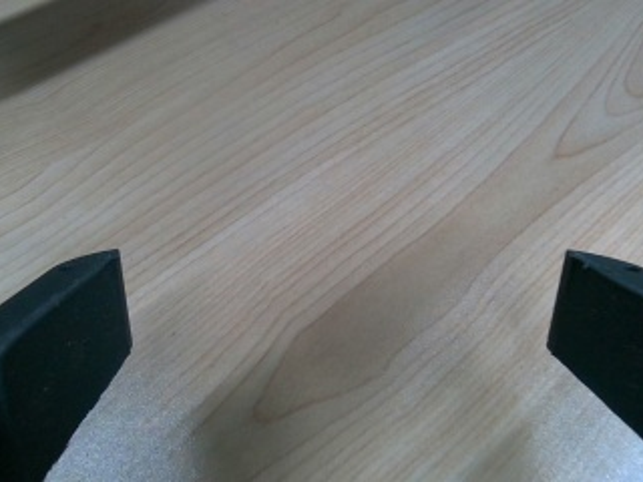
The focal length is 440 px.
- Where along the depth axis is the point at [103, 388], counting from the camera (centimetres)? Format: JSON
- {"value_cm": 8.3}
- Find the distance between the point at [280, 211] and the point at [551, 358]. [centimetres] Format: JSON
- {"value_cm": 12.0}
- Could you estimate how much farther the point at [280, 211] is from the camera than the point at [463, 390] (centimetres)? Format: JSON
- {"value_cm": 5.0}
